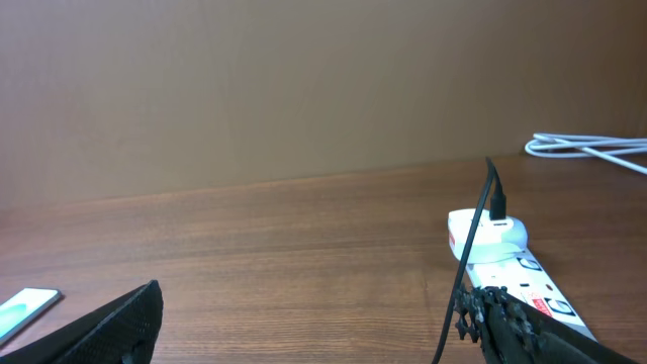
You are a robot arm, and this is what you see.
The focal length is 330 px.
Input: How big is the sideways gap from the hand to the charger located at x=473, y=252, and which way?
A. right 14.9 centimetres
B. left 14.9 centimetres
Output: A. right 14.9 centimetres
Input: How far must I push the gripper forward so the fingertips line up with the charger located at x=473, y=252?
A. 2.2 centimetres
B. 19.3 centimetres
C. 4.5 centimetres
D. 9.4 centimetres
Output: B. 19.3 centimetres
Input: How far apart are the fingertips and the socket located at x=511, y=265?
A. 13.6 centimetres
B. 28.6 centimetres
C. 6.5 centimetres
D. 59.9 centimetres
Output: B. 28.6 centimetres
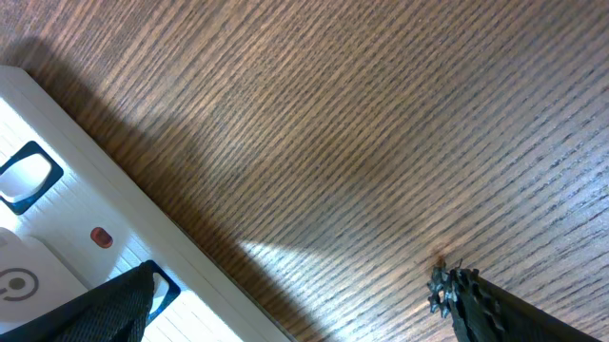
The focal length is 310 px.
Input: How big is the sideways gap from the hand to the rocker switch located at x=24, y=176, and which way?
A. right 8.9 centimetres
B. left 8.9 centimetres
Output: B. left 8.9 centimetres
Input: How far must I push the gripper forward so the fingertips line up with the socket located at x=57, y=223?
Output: 1.0 centimetres.
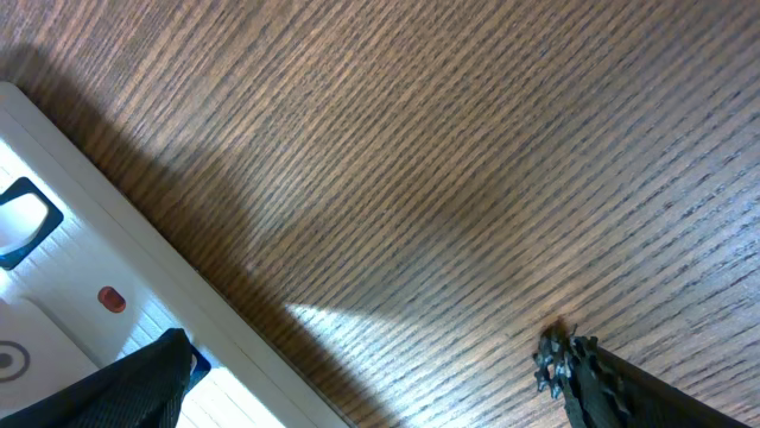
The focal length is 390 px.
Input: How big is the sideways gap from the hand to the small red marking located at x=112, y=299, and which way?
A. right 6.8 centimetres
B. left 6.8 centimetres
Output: B. left 6.8 centimetres
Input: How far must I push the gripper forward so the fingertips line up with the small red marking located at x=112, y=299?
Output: 0.8 centimetres.
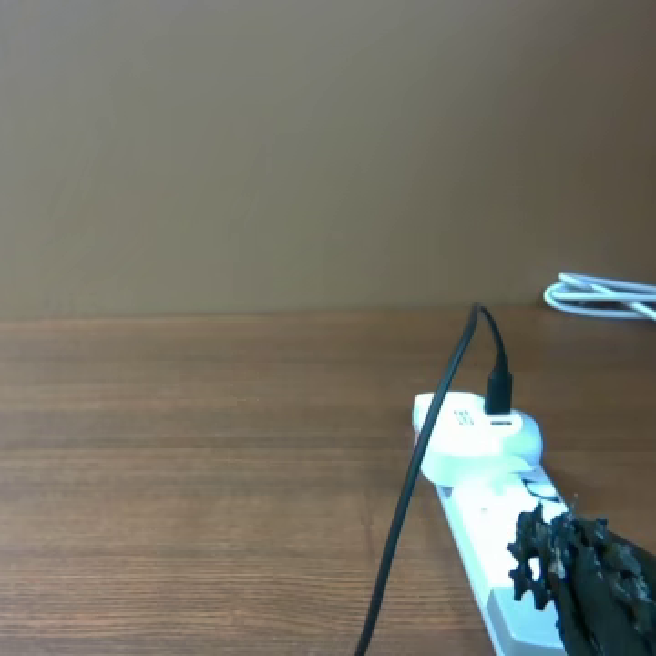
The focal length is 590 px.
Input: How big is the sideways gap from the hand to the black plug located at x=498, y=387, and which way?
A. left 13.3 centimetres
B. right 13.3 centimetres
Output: B. right 13.3 centimetres
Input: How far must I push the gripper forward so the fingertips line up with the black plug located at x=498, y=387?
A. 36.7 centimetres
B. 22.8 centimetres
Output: B. 22.8 centimetres
